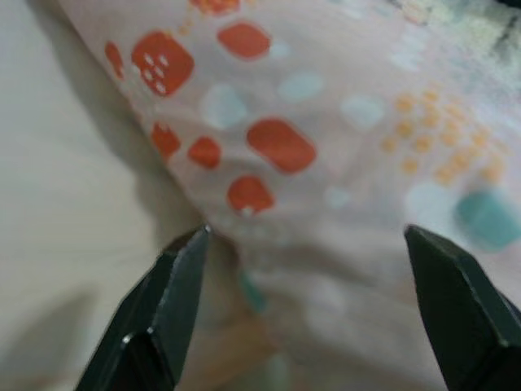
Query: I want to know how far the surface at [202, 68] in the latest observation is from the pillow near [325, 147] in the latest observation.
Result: About 0.090m.
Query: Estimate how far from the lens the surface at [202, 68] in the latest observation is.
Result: The surface at [202, 68] in the latest observation sits about 0.195m away.
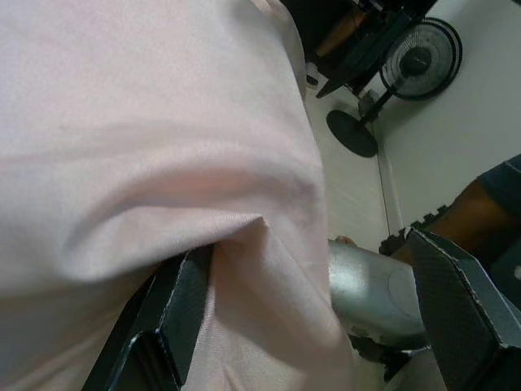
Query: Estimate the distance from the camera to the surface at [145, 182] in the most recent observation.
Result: I'd estimate 0.071m.
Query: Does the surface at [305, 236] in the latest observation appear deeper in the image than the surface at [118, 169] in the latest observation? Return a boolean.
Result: true
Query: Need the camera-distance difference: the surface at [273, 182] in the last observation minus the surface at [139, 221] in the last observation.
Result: The surface at [273, 182] in the last observation sits 0.028m further back.
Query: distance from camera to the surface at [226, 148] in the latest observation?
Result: I'd estimate 0.085m.
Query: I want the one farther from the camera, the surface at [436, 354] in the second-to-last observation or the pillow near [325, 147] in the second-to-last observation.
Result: Looks like the pillow near [325, 147] in the second-to-last observation.
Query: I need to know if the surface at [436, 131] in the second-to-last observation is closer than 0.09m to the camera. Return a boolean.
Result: false
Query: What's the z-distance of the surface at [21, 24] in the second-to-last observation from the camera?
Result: It's about 0.285m away.
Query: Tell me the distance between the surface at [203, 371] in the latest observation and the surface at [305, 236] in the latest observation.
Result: Just about 0.053m.
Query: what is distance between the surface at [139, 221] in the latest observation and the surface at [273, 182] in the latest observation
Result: 0.042m
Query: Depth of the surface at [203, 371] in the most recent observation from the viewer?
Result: The depth is 0.097m.
